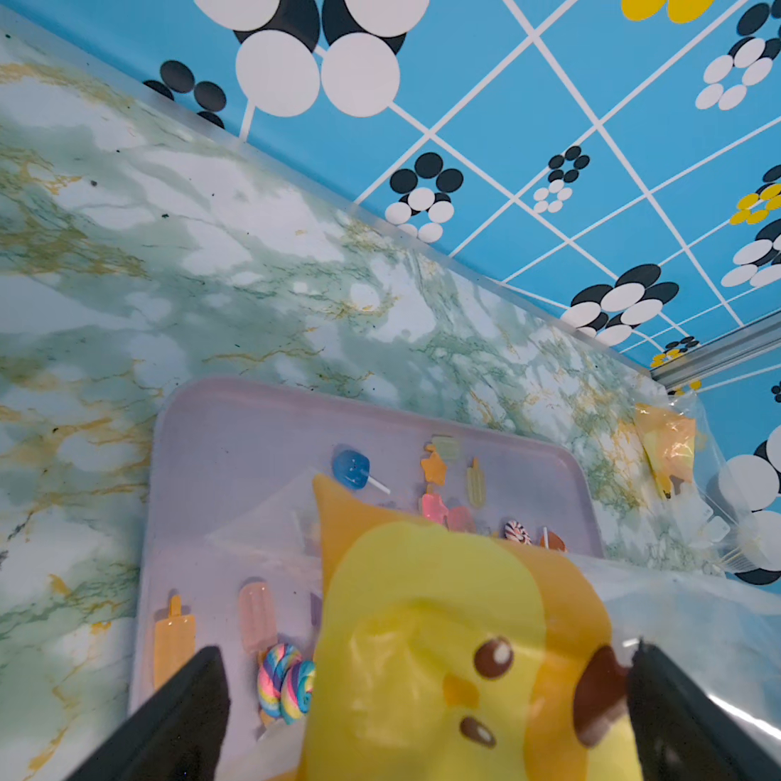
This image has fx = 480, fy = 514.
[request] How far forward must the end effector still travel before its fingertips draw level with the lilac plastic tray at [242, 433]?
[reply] Roughly 162 mm ahead of the tips.
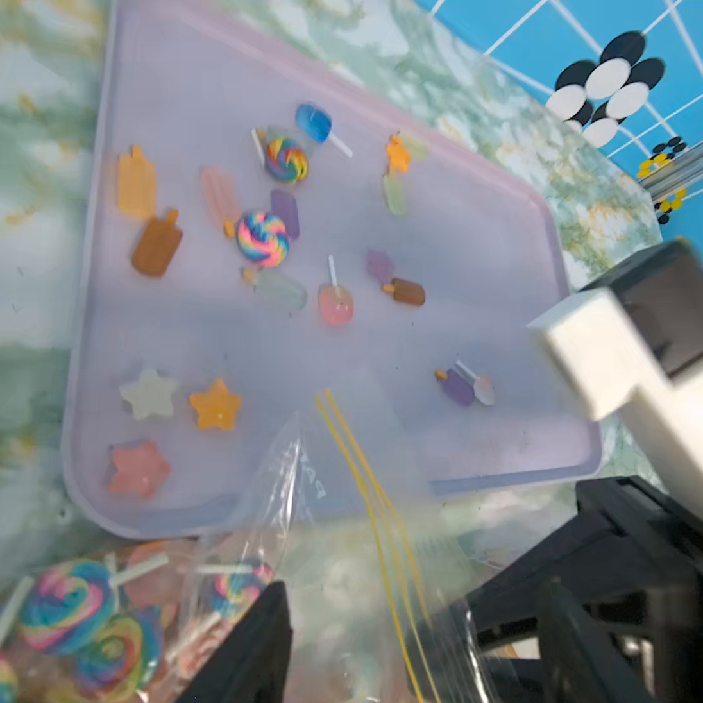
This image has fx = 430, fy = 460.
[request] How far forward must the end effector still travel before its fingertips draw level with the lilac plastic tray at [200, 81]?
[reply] Roughly 226 mm ahead of the tips.
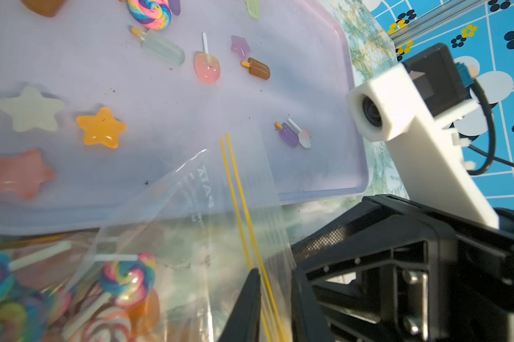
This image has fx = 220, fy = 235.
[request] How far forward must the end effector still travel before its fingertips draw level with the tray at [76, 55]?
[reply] Roughly 75 mm ahead of the tips.
